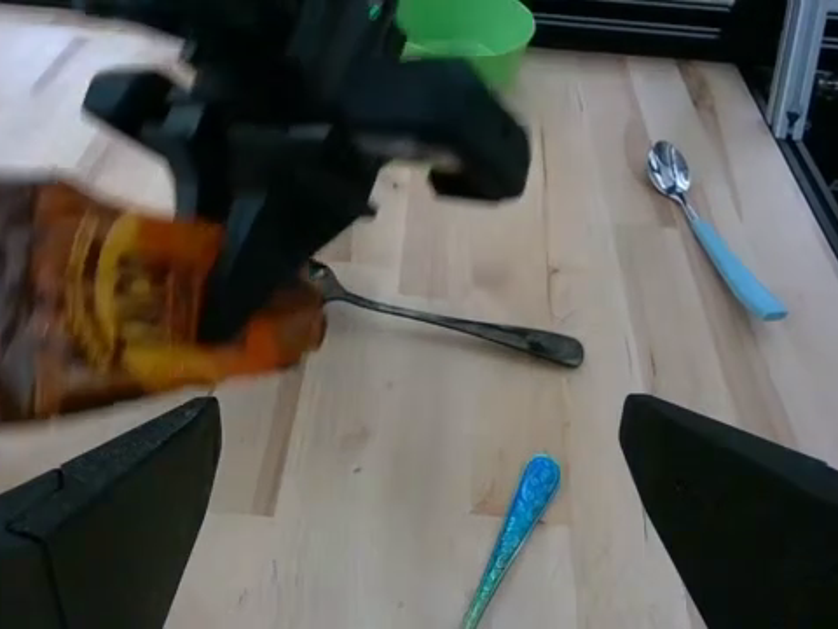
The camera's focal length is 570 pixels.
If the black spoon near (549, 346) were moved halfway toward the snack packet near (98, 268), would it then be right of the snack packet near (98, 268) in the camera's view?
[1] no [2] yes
[2]
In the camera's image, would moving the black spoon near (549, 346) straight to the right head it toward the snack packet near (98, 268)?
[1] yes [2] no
[2]
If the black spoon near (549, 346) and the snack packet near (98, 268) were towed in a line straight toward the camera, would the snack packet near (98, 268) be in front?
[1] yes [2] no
[1]
